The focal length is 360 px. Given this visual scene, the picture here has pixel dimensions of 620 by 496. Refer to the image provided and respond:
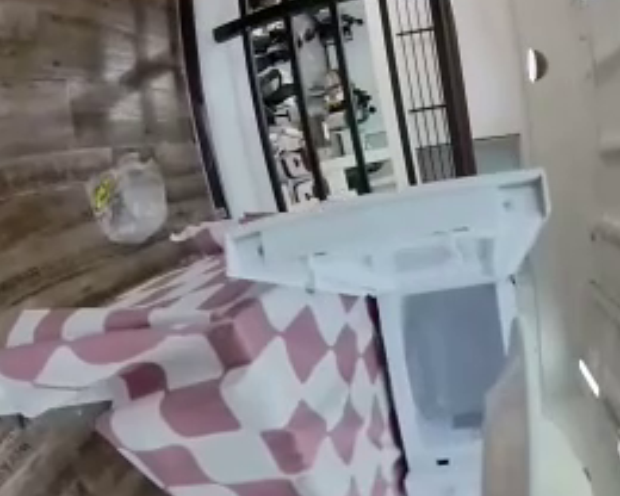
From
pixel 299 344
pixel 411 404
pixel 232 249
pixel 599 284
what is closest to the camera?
pixel 232 249

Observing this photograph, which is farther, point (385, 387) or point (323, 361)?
point (385, 387)

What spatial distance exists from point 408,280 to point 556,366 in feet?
21.29

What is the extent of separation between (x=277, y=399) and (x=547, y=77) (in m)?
5.92

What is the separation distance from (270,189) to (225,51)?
620mm

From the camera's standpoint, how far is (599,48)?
383.4 cm

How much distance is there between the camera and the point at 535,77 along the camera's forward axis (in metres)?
4.48

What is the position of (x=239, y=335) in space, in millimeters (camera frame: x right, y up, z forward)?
(-62, -71, 323)

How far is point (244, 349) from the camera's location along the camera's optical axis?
1.066 ft

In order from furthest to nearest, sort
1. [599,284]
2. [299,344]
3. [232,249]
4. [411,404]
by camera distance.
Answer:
[599,284]
[411,404]
[299,344]
[232,249]

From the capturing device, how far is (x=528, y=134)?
478.2cm

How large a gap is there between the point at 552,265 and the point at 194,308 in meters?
6.16

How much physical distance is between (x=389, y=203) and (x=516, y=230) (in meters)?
0.10

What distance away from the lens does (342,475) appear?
0.39m

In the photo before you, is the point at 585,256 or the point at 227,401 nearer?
the point at 227,401

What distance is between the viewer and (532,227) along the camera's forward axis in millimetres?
231

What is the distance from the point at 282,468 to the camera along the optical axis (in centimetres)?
35.1

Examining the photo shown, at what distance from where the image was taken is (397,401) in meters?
0.59

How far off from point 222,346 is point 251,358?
0.090ft

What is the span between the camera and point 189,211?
1421mm

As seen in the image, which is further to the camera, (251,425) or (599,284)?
(599,284)

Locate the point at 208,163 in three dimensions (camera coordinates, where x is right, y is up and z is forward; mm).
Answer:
(-394, 325, 1532)

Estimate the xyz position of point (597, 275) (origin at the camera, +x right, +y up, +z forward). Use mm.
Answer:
(4717, -231, 4786)
